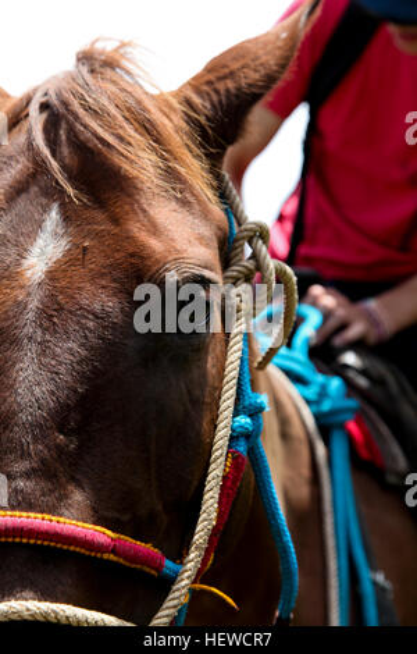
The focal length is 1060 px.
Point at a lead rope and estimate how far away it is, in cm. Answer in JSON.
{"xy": [230, 379], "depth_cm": 85.4}
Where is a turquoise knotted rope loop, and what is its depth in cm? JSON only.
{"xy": [339, 455], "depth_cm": 112.0}
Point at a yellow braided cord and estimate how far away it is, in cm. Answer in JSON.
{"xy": [216, 593], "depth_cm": 90.1}
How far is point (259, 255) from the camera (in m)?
0.922
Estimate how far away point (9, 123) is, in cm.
91.1
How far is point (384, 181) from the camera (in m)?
1.332
